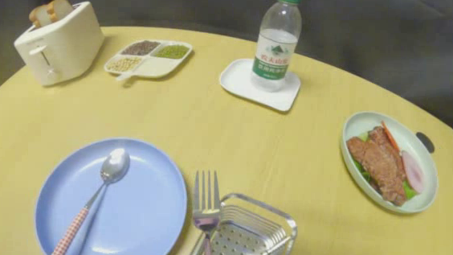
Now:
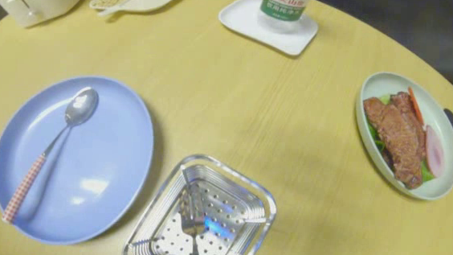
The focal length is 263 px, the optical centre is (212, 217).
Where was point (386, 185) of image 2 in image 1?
[377, 208]
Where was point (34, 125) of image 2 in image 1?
[71, 182]
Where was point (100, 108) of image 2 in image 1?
[133, 166]
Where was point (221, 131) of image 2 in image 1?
[236, 183]
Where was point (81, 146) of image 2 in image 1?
[118, 200]
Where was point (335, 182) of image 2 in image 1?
[335, 213]
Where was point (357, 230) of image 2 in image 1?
[361, 249]
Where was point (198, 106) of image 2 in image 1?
[215, 163]
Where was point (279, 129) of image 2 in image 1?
[283, 176]
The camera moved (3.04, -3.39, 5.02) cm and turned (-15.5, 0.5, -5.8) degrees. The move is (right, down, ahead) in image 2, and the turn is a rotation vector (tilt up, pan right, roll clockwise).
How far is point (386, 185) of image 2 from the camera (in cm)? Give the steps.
In image 1: (377, 208)
Lens distortion: too large to triangulate
Depth by eye ≈ 27.6 cm
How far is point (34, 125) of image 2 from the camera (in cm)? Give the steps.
In image 1: (71, 182)
Lens distortion: too large to triangulate
Depth by eye ≈ 25.9 cm
